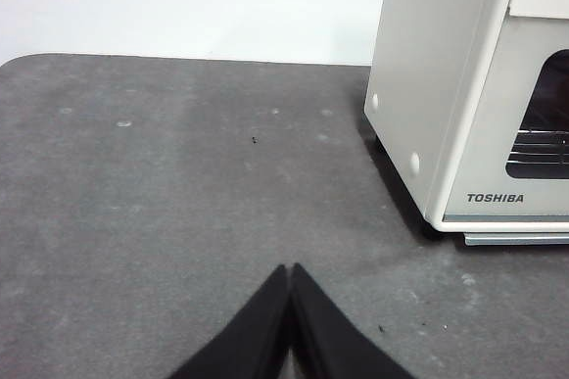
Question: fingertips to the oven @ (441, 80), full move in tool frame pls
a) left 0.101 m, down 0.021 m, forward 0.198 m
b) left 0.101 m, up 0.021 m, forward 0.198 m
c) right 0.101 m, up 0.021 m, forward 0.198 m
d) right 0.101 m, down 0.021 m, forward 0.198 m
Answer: c)

